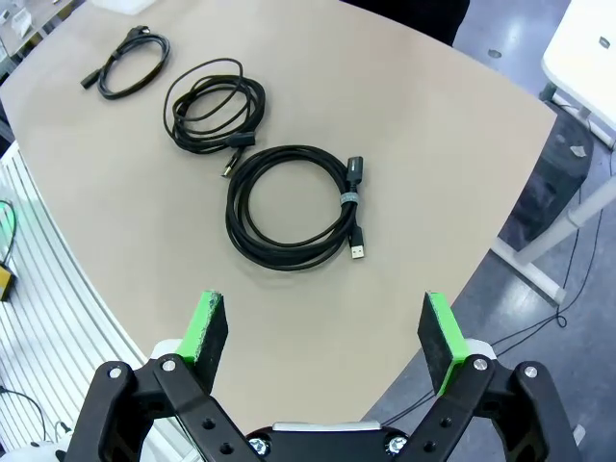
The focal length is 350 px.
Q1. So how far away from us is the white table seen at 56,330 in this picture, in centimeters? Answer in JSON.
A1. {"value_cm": 53.4}

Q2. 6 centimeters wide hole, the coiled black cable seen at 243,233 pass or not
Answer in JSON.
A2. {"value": false}

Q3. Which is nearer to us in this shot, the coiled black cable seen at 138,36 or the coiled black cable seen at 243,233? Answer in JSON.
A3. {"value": "coiled black cable seen at 243,233"}

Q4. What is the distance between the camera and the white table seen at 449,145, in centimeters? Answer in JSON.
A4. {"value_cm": 39.5}

